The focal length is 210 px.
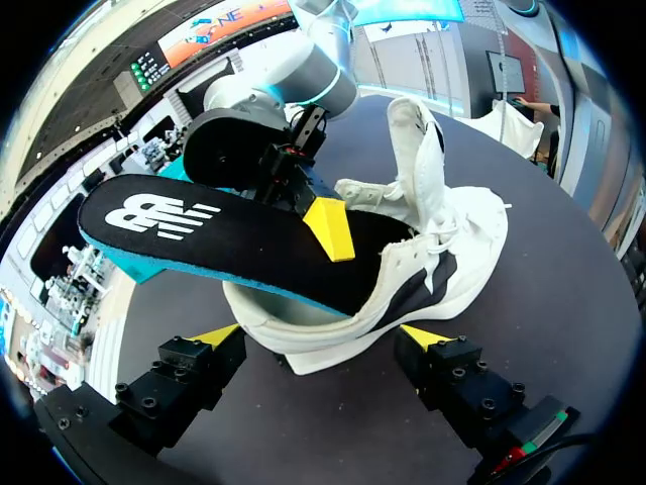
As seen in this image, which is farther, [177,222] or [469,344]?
[177,222]

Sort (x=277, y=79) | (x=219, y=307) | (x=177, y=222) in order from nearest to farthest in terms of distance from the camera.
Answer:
1. (x=177, y=222)
2. (x=277, y=79)
3. (x=219, y=307)

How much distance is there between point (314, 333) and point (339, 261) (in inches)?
1.93

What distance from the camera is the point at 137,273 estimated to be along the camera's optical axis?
0.372 m

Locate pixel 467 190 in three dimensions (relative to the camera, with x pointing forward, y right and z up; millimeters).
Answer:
(184, 157, 61)

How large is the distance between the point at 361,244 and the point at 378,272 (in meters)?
0.023

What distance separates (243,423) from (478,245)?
0.932 ft

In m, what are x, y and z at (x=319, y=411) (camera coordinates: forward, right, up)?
(0.153, -0.001, -0.149)

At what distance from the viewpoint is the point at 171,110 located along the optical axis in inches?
185.99

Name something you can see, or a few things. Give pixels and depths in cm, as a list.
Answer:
- insole [203, 227]: 9.3 cm
- shoe [444, 254]: 14.2 cm

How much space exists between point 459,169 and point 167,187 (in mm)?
396

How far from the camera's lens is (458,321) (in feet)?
0.538

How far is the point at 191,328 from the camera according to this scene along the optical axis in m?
0.260

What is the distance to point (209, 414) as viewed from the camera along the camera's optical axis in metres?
0.167

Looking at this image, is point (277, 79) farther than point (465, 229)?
Yes

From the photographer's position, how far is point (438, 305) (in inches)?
6.09

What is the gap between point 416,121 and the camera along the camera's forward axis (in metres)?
0.112

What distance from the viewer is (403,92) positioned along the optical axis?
3155 mm
